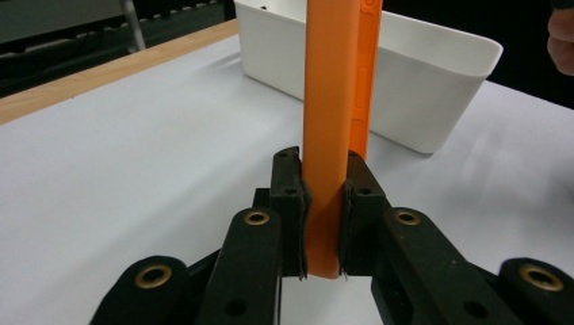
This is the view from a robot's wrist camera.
[request] Estimate the camera's range to the spot at (230, 52).
[reply] Roughly 44.6 cm from the viewpoint.
[request] How much further from the lens than the spot at (496, 48) is the spot at (163, 16)?
[reply] Something like 188.7 cm.
[request] Can you tell if the case at (332, 136) is closer to the camera than the spot at (160, 103)? Yes or no?
[reply] Yes
[request] The spot at (333, 287) or the spot at (153, 168), farther from camera?
[reply] It would be the spot at (153, 168).
